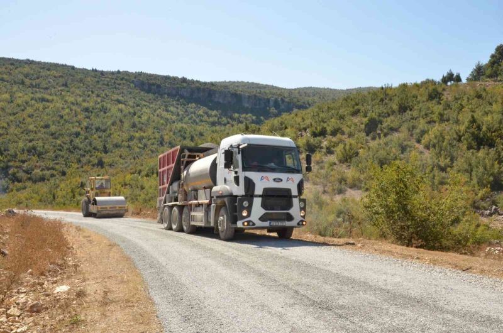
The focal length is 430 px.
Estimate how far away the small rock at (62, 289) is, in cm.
765.6
